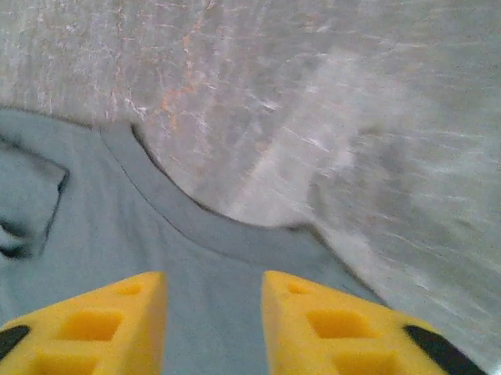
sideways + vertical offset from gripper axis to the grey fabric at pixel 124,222 0.073 meters left and 0.104 meters down
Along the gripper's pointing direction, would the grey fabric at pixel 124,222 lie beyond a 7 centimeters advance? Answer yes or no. Yes
